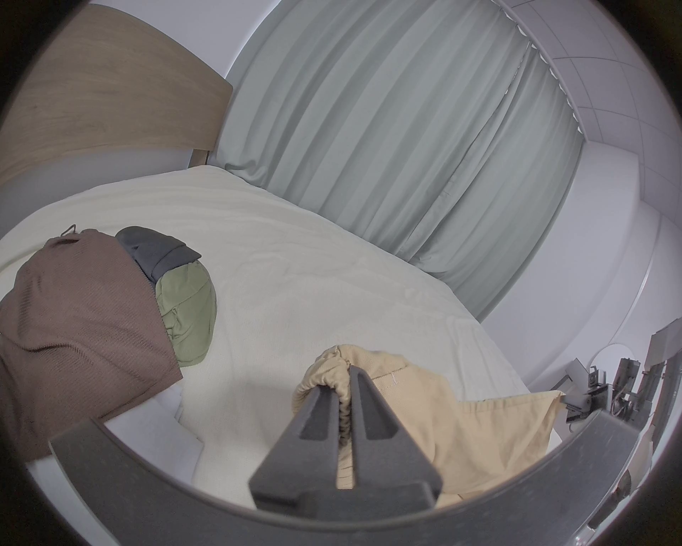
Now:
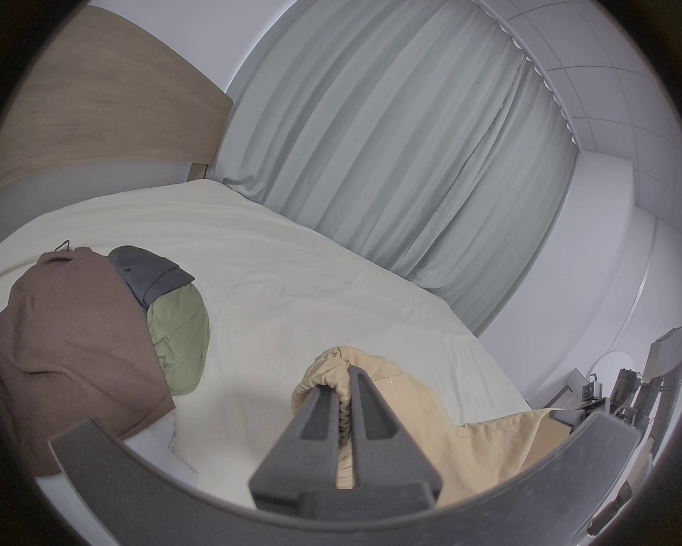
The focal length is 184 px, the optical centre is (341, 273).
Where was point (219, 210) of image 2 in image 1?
[222, 194]
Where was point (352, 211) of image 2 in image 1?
[355, 195]
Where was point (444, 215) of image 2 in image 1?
[448, 199]
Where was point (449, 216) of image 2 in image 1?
[452, 200]
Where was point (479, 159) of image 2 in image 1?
[483, 143]
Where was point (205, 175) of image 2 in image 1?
[206, 161]
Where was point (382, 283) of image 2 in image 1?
[385, 266]
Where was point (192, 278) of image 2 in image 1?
[199, 256]
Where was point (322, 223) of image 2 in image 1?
[325, 207]
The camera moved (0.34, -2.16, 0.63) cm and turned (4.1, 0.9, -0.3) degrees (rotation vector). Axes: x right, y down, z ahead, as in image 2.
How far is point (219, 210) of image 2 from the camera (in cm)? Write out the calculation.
In image 1: (222, 194)
Lens distortion: too large to triangulate
Estimated depth ≈ 59.4 cm
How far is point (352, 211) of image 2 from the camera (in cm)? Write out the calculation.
In image 1: (355, 195)
Lens distortion: small
Without the rotation = (355, 195) rotated by (-4.1, -0.9, 0.3) degrees = (352, 210)
Shift in y = 210 - 211 = -1 px, too small to triangulate
Estimated depth ≈ 109.7 cm
